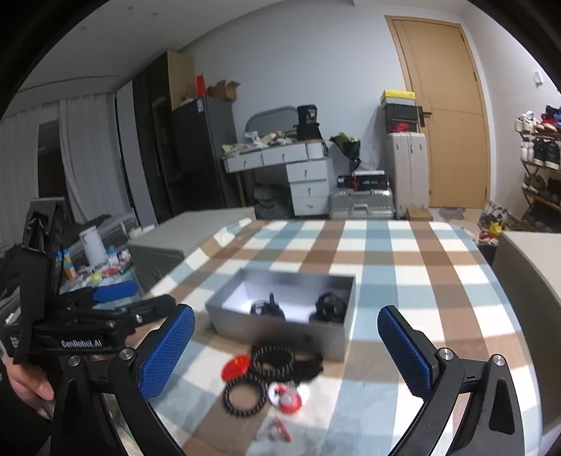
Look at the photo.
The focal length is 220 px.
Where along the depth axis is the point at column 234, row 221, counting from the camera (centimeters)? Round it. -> roughly 71 centimeters
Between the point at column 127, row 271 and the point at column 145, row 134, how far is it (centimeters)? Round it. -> roughly 236 centimeters
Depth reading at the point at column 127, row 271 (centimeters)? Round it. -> roughly 79 centimeters
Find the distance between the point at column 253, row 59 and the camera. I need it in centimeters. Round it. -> roughly 193 centimeters
